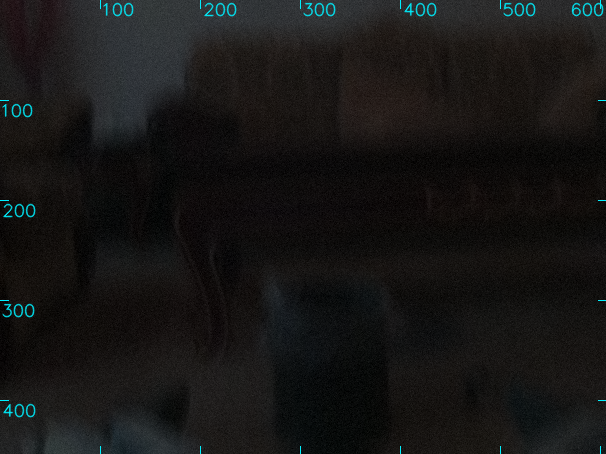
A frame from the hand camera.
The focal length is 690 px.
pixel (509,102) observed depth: 11.2 ft.
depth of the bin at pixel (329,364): 3.8 ft.
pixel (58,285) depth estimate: 6.8 ft.
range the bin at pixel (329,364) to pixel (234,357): 1.9 ft.
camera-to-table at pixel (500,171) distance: 5.5 ft.
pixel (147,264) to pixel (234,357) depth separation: 3.5 ft.
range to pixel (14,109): 7.4 ft.
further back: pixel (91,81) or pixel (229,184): Pixel (91,81).
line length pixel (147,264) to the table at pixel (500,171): 5.2 ft.
